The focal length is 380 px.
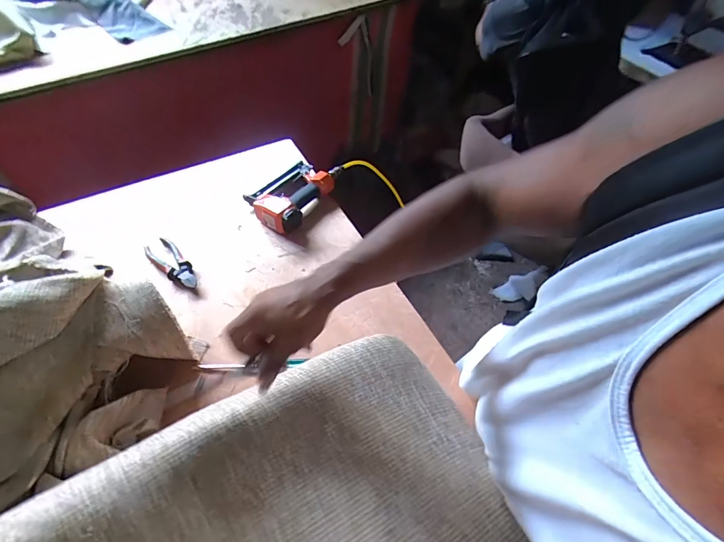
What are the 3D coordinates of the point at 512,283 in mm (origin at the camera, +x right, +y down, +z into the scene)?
(577, 49, 1457)

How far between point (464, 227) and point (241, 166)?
71.7 centimetres

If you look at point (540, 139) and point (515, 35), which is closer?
point (515, 35)

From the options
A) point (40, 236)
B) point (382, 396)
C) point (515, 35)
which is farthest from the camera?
point (515, 35)

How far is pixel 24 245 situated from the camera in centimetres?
77.9

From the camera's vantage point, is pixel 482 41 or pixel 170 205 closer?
pixel 170 205

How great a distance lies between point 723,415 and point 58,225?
3.461ft

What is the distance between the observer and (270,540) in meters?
0.392

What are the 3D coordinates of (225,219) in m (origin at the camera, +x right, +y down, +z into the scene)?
(-0.316, -0.119, 0.878)

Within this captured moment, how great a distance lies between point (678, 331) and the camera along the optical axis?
0.197 m

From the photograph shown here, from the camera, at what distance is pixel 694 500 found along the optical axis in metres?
0.188

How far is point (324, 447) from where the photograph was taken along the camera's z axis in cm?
43.8

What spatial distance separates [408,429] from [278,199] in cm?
56.0

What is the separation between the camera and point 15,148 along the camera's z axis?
1199mm

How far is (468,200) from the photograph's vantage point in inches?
15.50

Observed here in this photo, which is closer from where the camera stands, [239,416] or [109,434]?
[239,416]

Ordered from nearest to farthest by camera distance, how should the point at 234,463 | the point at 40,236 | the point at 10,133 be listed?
the point at 234,463 < the point at 40,236 < the point at 10,133

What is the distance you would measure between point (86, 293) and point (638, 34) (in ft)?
4.816

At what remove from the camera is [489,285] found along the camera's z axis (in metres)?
1.547

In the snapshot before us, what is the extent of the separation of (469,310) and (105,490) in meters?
1.312

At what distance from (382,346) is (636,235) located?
37.9cm

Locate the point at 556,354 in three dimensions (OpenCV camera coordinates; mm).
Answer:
(149, 64, 290)

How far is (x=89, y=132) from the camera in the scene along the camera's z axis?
1.287 meters
